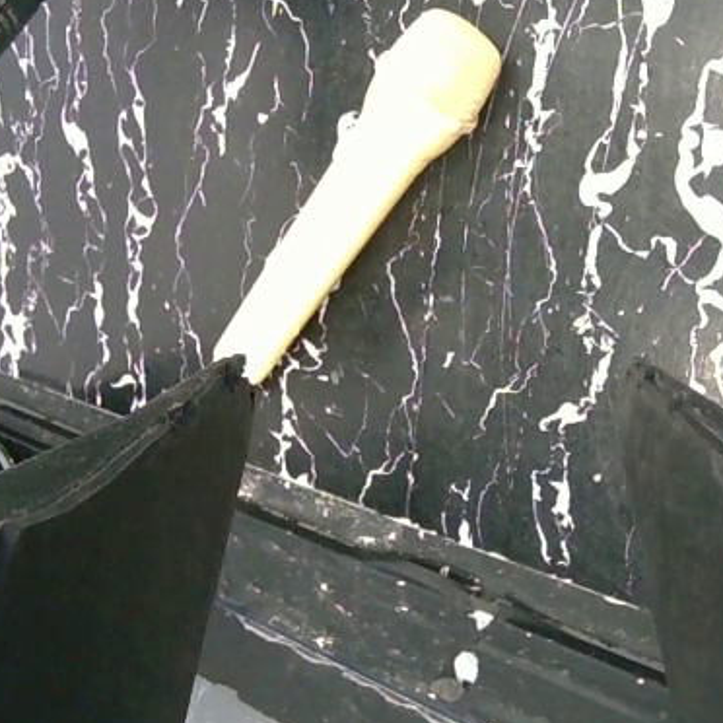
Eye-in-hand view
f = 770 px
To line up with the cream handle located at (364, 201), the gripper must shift left.
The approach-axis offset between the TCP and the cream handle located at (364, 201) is 0.165 m.
